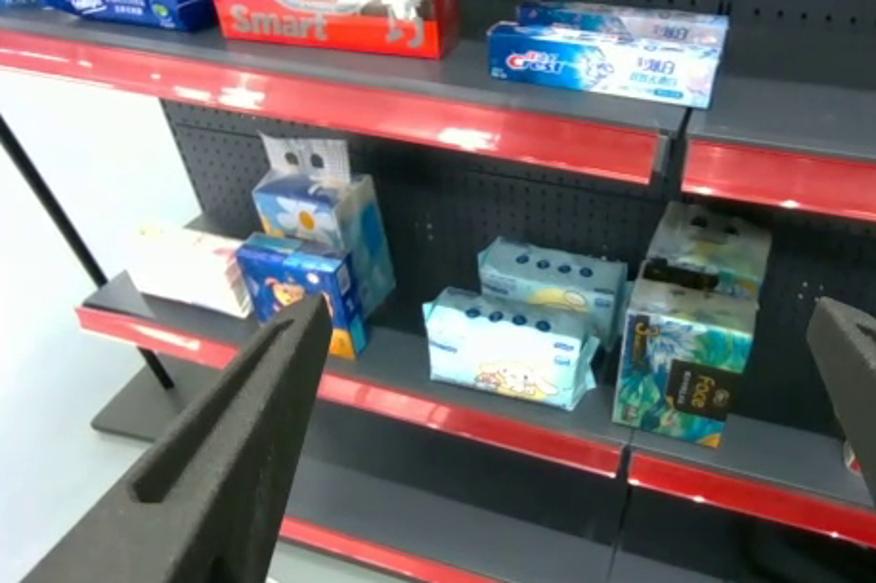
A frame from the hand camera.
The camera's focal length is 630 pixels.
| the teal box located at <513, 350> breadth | 117 millimetres |
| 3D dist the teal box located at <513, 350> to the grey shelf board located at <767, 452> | 334 millimetres |
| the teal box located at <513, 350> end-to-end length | 206 millimetres |
